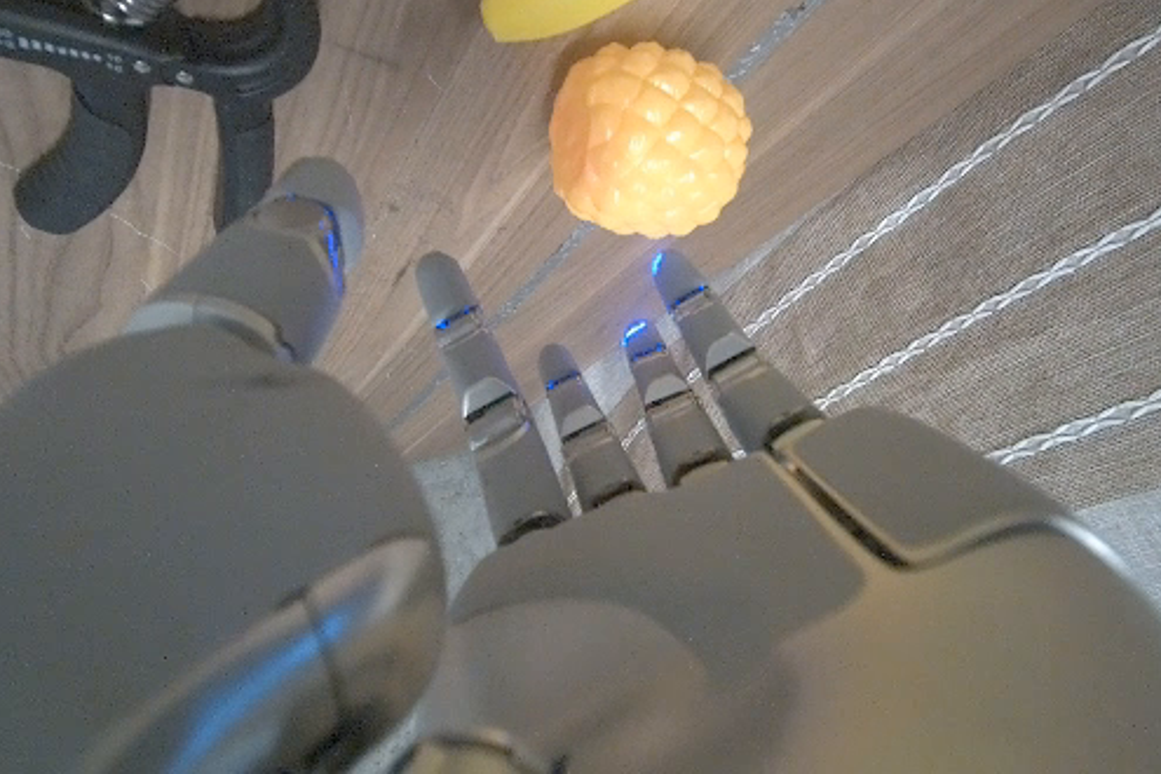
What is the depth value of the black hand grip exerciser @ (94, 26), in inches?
6.2 in

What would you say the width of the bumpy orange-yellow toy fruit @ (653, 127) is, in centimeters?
9.3 cm

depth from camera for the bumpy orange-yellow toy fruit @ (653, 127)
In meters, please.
0.228 m

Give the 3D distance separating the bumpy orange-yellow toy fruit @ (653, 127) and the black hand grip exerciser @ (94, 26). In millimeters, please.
187 mm

